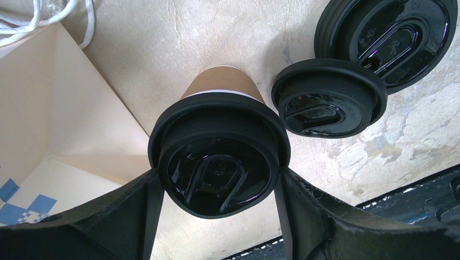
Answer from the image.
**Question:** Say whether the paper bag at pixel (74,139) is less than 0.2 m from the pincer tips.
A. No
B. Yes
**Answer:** B

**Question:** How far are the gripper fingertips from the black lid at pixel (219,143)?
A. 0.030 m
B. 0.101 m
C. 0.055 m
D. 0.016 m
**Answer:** A

